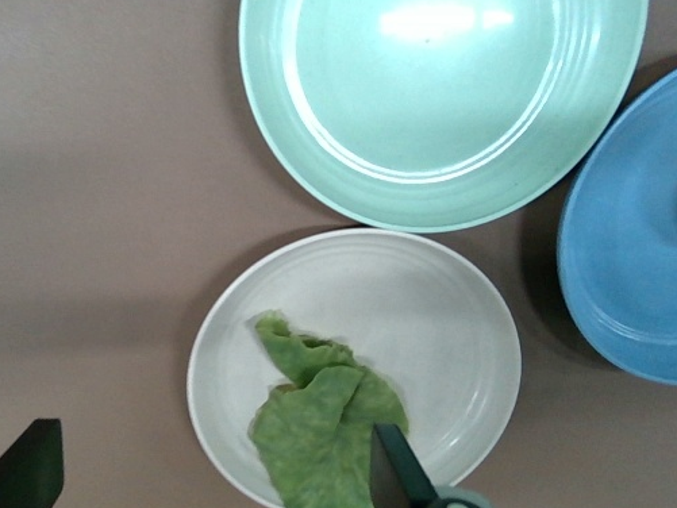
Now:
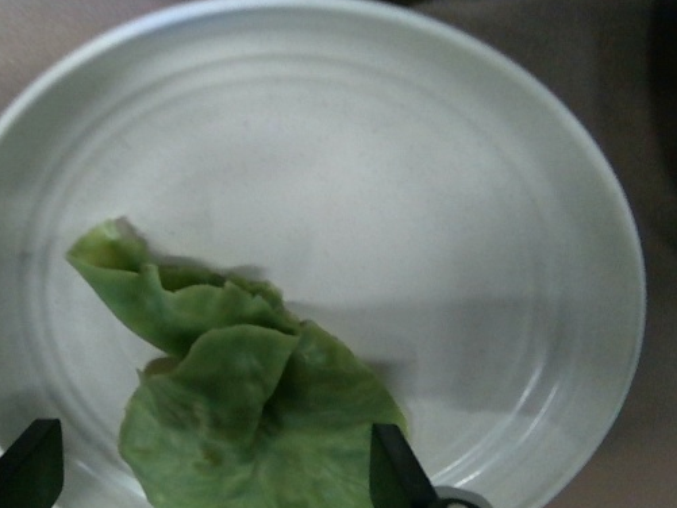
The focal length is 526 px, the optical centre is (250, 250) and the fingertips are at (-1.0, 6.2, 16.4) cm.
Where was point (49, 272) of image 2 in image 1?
[233, 334]
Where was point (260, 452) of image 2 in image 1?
[335, 437]
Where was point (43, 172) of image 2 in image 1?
[247, 287]
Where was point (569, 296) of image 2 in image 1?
[490, 359]
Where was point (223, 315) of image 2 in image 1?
[329, 361]
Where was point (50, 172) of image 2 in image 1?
[250, 287]
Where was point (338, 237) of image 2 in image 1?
[384, 324]
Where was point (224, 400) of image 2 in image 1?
[325, 406]
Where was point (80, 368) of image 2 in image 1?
[236, 388]
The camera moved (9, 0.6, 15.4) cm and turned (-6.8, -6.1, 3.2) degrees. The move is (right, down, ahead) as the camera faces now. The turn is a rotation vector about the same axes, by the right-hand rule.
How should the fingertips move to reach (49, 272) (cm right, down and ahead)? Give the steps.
Same point in image 1: (233, 334)
Lens distortion: small
Without the rotation = (233, 334) rotated by (6.8, 6.1, -3.2) degrees = (292, 270)
Disparity in x = 292 - 49 = 243 px
Pixels from centre = 292 - 250 = 42 px
Depth = (focal length * move right - pixels from centre * move ahead) / disparity = (526 * 9 - 42 * 15.4) / 243 = (4734 - 646.8) / 243 = 4087.2 / 243 = 16.8 cm
Right of the camera = (x - centre x) * depth / focal length = (49 - 250) * 16.8 / 526 = -6.4 cm
Down from the camera = (y - centre y) * depth / focal length = (272 - 250) * 16.8 / 526 = 0.7 cm
From the fingertips = (right, down, depth) - fingertips = (-6.4, 0.7, 16.8) - (-1.0, 6.2, 16.4) = (-5.4, -5.5, 0.4) cm
Between the fingers? no
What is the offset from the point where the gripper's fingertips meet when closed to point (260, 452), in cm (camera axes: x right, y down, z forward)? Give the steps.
Same point in image 1: (335, 437)
Lens distortion: small
Without the rotation = (335, 437) rotated by (6.8, 6.1, -3.2) degrees = (398, 366)
Disparity in x = 398 - 260 = 138 px
Pixels from centre = 398 - 250 = 148 px
Depth = (focal length * move right - pixels from centre * move ahead) / disparity = (526 * 9 - 148 * 15.4) / 138 = (4734 - 2279.2) / 138 = 2454.8 / 138 = 17.8 cm
Right of the camera = (x - centre x) * depth / focal length = (260 - 250) * 17.8 / 526 = 0.3 cm
Down from the camera = (y - centre y) * depth / focal length = (452 - 250) * 17.8 / 526 = 6.8 cm
From the fingertips = (right, down, depth) - fingertips = (0.3, 6.8, 17.8) - (-1.0, 6.2, 16.4) = (1.3, 0.6, 1.4) cm
Between the fingers? maybe
